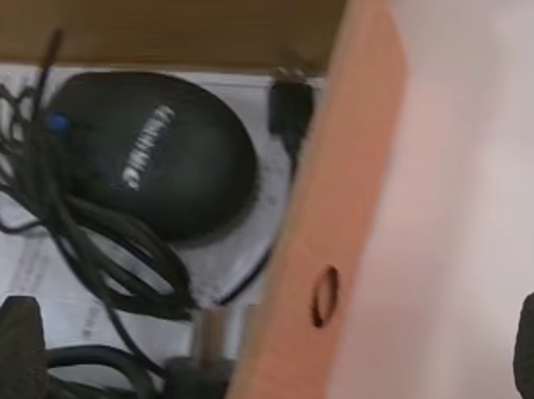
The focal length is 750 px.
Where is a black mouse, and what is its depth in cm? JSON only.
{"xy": [161, 160], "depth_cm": 23.4}
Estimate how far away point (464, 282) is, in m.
0.219
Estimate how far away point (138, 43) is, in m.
0.273
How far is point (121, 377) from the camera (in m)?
0.244
